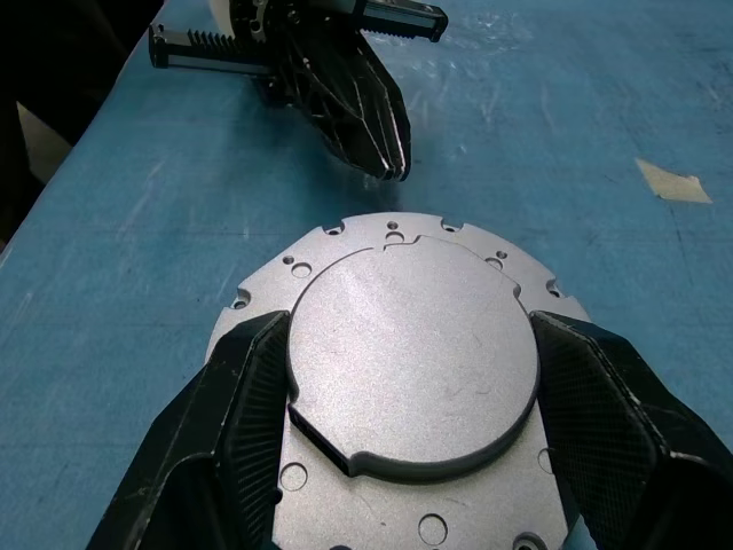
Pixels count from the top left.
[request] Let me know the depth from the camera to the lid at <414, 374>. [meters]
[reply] 0.088m
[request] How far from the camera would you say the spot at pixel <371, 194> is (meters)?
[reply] 0.194m
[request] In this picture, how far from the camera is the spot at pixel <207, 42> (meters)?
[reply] 0.168m
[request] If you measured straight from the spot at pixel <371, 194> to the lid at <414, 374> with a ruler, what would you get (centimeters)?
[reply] 12.0cm
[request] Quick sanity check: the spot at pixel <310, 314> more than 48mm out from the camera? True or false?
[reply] true
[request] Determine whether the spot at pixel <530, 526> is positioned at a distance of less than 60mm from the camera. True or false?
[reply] false
